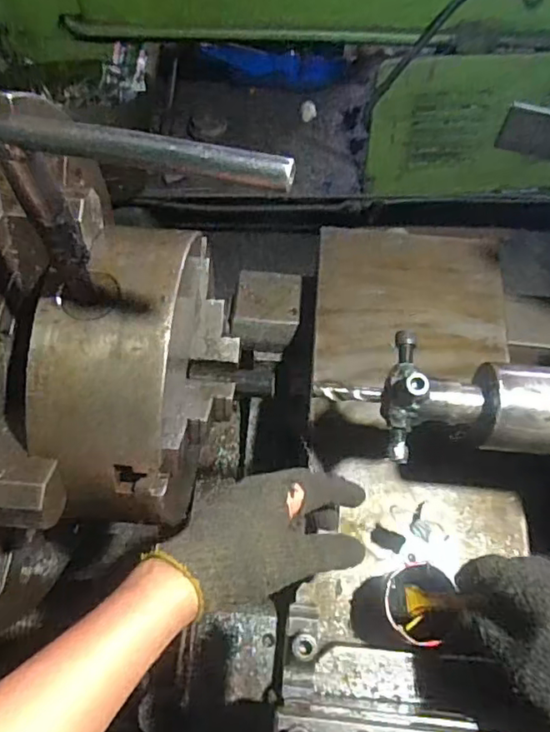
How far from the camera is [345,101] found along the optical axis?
63.63 inches

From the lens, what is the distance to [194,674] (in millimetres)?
523

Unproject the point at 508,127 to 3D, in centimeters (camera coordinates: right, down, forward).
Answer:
(55.9, -57.0, 137.0)

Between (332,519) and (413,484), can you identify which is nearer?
(332,519)

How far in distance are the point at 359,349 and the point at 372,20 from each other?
3.206ft

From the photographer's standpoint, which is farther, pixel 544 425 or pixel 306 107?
pixel 306 107

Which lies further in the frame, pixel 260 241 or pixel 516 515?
pixel 260 241

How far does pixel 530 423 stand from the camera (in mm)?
421

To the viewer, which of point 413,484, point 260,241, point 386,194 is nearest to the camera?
point 413,484

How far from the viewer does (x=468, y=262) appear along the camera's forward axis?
67.1 centimetres

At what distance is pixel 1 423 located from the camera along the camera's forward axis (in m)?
0.37

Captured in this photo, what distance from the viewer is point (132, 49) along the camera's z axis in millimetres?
1311

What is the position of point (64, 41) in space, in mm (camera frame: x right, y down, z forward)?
(-485, -749, 1307)

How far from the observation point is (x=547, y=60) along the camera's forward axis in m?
1.22

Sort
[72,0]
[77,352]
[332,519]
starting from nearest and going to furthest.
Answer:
[77,352]
[332,519]
[72,0]

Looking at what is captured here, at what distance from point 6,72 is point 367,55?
1.00m

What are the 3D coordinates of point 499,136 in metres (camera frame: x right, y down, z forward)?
(0.547, -0.558, 1.394)

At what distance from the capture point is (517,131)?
4.502 feet

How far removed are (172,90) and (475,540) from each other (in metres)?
1.43

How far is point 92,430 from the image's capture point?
0.35 metres

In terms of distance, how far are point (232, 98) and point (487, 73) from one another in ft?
2.17

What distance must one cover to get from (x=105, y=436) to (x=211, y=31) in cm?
122.1

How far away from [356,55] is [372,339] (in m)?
1.38
